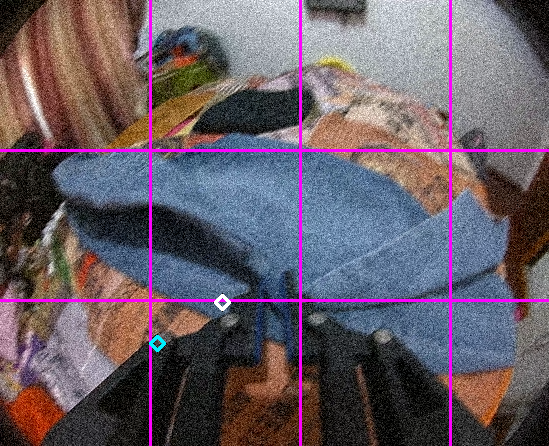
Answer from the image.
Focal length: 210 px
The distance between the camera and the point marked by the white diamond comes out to 5in.
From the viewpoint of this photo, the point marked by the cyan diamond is 2in away.
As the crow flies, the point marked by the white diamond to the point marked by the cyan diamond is 2in.
